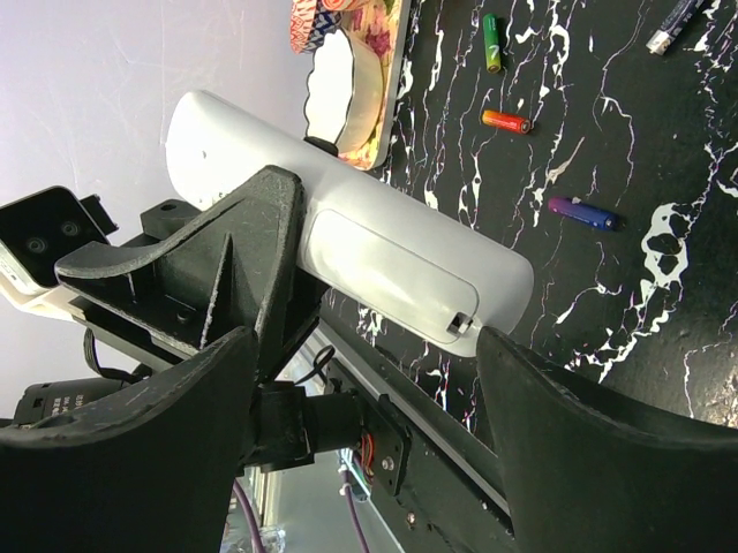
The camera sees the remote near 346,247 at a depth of 14.9 centimeters.
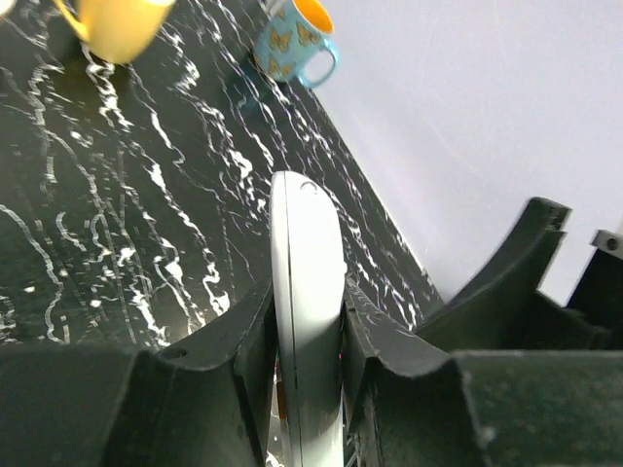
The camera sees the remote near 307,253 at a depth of 9.5 centimeters.
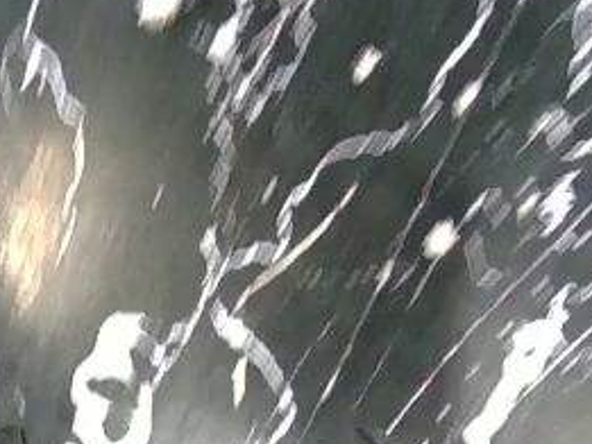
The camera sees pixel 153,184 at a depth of 24.0 centimeters.
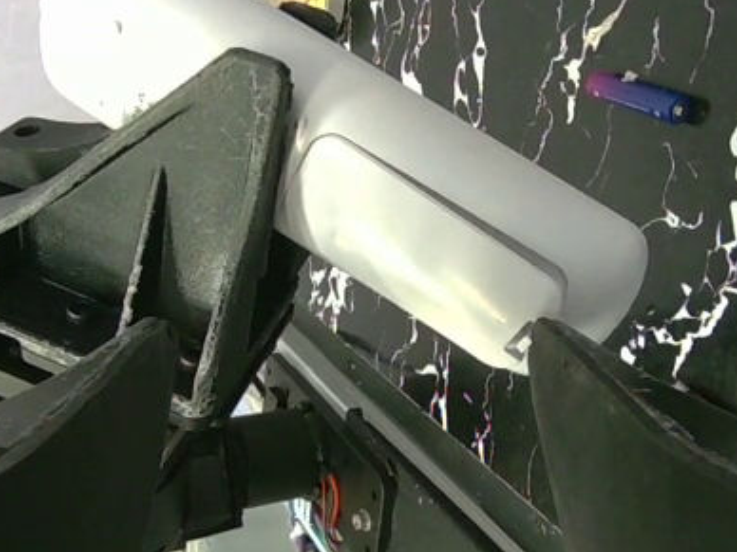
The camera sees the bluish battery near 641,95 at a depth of 26.7 centimeters.
